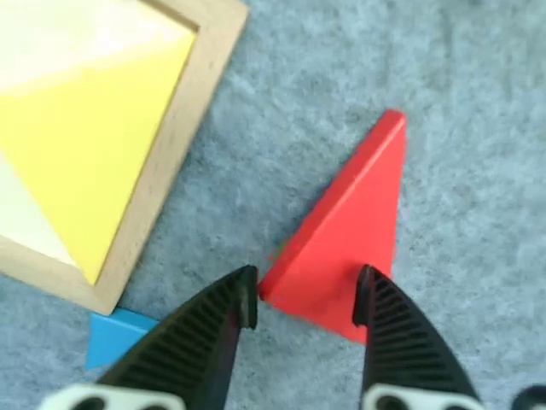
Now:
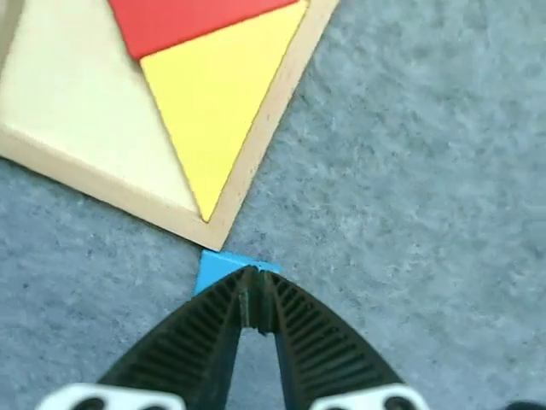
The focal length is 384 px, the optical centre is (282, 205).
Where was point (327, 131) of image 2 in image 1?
[231, 201]
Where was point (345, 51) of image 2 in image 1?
[253, 111]
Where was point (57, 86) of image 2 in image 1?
out of view
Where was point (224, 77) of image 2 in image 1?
[92, 142]
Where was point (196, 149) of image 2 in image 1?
[69, 217]
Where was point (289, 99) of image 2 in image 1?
[179, 169]
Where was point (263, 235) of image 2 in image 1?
[163, 296]
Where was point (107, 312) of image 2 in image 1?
[12, 345]
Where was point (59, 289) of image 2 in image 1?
out of view
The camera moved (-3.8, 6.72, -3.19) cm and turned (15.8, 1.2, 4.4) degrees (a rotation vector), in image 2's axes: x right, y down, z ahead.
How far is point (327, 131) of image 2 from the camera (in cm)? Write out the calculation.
Same point in image 1: (231, 201)
Lens distortion: small
With the camera's turn undone = (231, 201) rotated by (-15.8, -1.2, -4.4) degrees = (225, 314)
Disparity in y = 314 - 131 = 183 px
Pixels from centre = 314 - 205 = 109 px
Depth = (focal length × move down - pixels from centre × move ahead) / disparity = (384 × 6.72 - 109 × (-3.19)) / 183 = (2580.48 - (-347.71)) / 183 = 2928.19 / 183 = 16.0 cm
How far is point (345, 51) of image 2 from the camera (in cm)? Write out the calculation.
Same point in image 1: (253, 111)
Lens distortion: small
With the camera's turn undone = (253, 111) rotated by (-15.8, -1.2, -4.4) degrees = (243, 221)
Disparity in y = 221 - 51 = 170 px
Pixels from centre = 221 - 205 = 16 px
Depth = (focal length × move down - pixels from centre × move ahead) / disparity = (384 × 6.72 - 16 × (-3.19)) / 170 = (2580.48 - (-51.04)) / 170 = 2631.52 / 170 = 15.5 cm
